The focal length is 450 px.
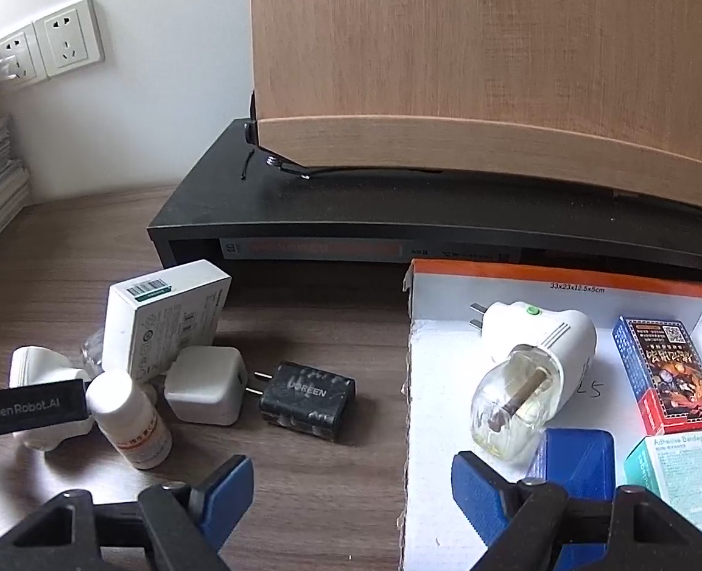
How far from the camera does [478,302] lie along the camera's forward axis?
28.1 cm

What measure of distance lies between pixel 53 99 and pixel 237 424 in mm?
465

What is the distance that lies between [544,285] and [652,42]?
0.202 metres

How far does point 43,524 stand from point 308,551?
157 mm

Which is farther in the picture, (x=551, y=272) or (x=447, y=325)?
(x=447, y=325)

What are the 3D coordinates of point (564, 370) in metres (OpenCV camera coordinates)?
(0.107, 0.039, 0.206)

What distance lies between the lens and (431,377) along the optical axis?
264mm

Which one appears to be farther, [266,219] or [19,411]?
[266,219]

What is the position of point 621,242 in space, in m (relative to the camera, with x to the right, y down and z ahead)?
(0.165, -0.032, 0.244)

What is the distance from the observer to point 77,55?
39.1 cm

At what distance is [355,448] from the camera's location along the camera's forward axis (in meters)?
0.233

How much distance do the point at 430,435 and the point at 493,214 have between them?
135 mm

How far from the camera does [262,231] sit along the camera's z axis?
272 millimetres

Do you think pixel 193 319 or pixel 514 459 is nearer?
pixel 514 459

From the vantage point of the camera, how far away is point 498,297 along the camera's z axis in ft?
0.908

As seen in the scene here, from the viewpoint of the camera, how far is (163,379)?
0.251 m

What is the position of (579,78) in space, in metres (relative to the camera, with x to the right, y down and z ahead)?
(0.153, -0.146, 0.259)

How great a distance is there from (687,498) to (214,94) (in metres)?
0.505

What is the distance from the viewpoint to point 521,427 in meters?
0.207

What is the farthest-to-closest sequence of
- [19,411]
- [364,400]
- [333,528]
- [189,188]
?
[189,188], [364,400], [333,528], [19,411]

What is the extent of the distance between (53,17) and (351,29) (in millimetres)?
361

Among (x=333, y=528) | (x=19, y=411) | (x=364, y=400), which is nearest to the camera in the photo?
(x=19, y=411)

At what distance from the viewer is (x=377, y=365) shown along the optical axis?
0.905 feet
